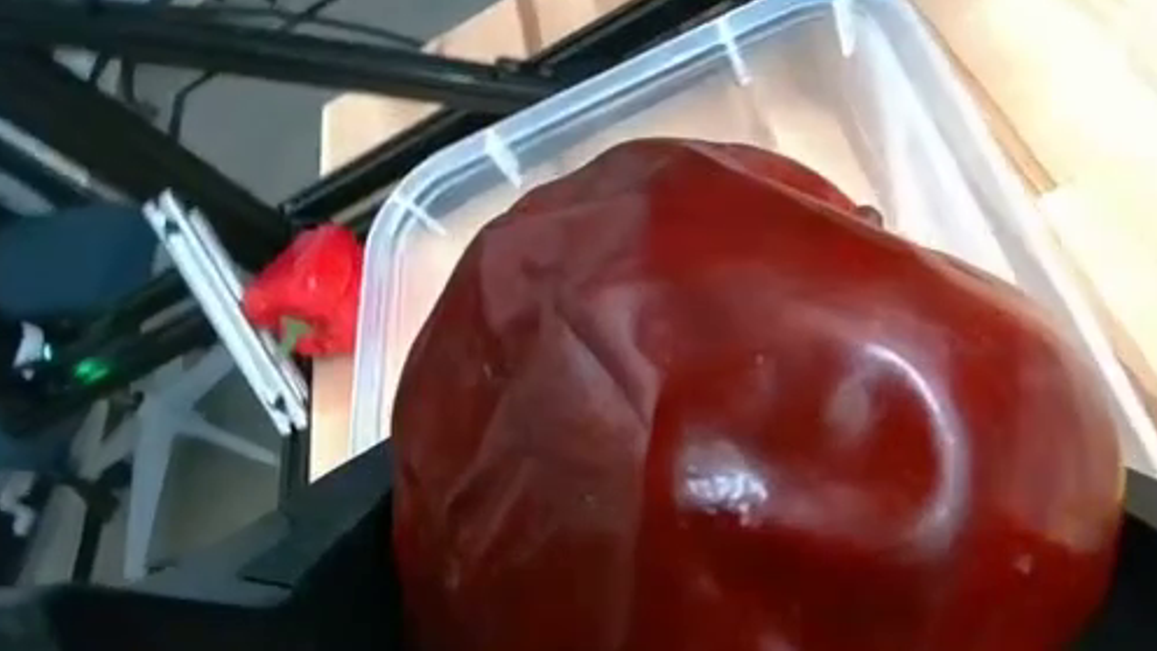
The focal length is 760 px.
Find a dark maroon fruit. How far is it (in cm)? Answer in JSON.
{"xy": [747, 456], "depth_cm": 6.1}
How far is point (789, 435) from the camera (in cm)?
6.2
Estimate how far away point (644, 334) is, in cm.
6.5
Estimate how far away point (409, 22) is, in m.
2.298
